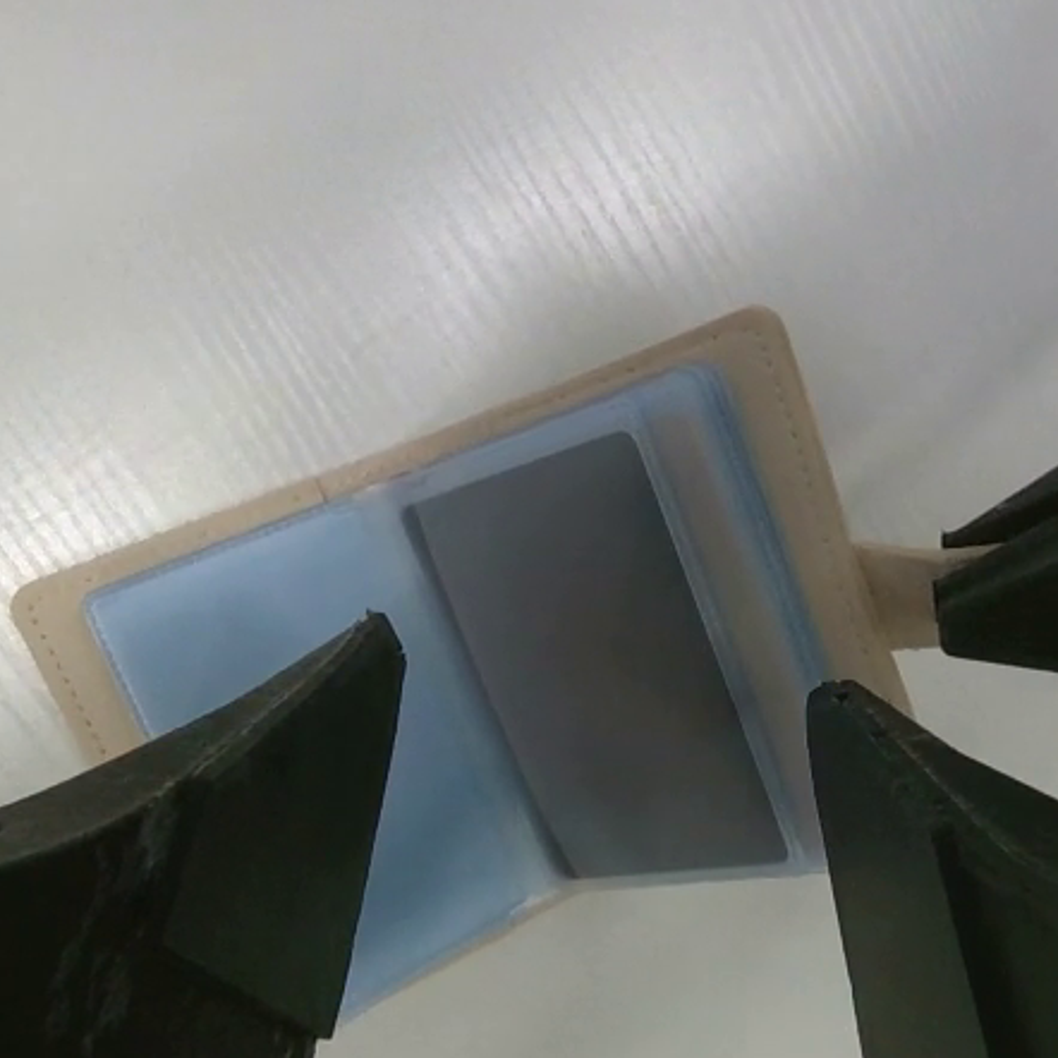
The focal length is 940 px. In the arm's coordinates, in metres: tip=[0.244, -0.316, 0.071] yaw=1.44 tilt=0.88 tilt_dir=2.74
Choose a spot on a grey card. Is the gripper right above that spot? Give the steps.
Grey card: pixel (554, 561)
Going straight down, the gripper lands at: (559, 681)
Gap right in the picture ≈ -0.003 m
Gap up in the picture ≈ 0.022 m
Picture right, in the arm's axes = (cos(yaw), sin(yaw)) = (cos(1.44), sin(1.44)) = (0.130, 0.991)
Picture up, in the arm's axes = (-sin(yaw), cos(yaw)) = (-0.991, 0.130)
Move = gap right * picture right + gap up * picture up = -0.003 * (0.130, 0.991) + 0.022 * (-0.991, 0.130) = (-0.022, 0.000) m
New position = tip + move = (0.244, -0.316) + (-0.022, 0.000) = (0.222, -0.316) m
Distance to move = sqrt((-0.022)^2 + 0.000^2) = 0.022 m
Lined up (within 0.02 m)? 0.022 >= 0.02, so no
